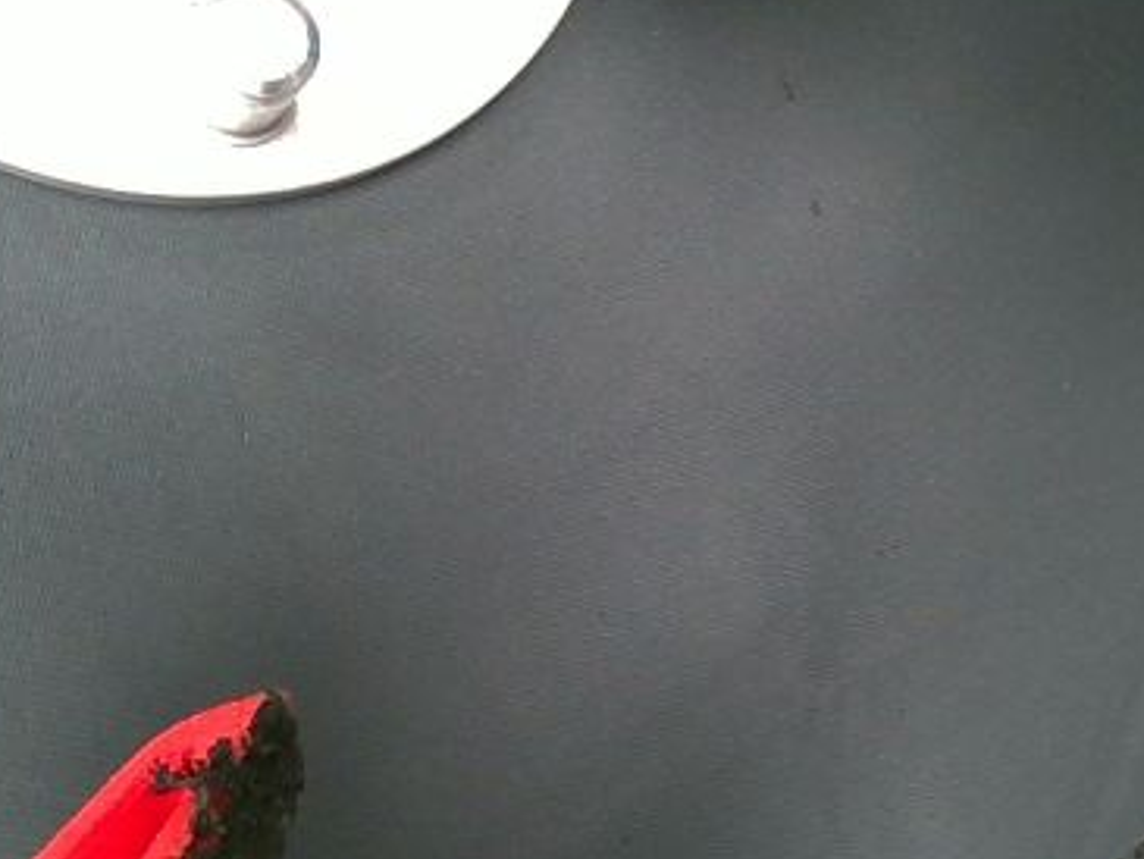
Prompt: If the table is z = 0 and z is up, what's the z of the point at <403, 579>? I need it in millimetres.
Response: 0

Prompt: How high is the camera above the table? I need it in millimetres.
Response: 181

